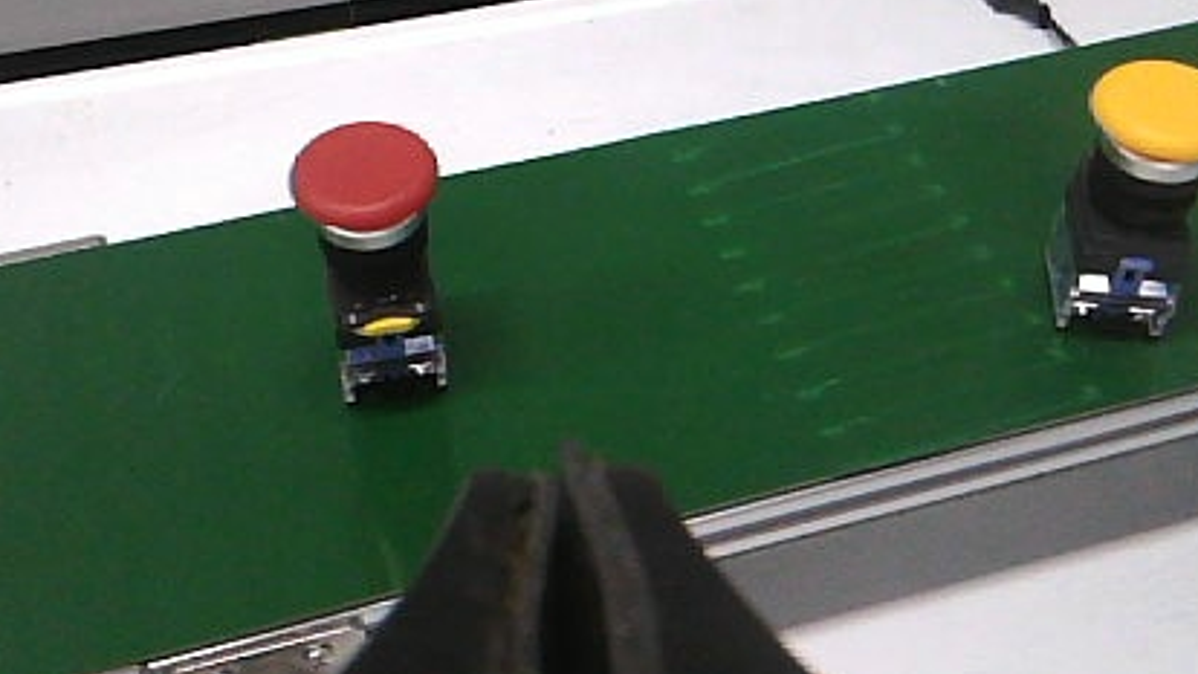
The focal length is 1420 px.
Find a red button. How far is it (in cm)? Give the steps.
Pixel: (363, 177)
Opposite edges: (293, 176), (435, 176)
Size in the image = 435 − 293 = 142 px
Physical size ≈ 3.6 cm
Depth = focal length × physical size ÷ size in the image = 1420 × 3.6 ÷ 142 = 36.0 cm
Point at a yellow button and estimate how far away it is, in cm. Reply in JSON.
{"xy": [1167, 111], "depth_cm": 39.2}
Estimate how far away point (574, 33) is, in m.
0.64
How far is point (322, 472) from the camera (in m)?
0.39
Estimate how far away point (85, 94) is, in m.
0.61
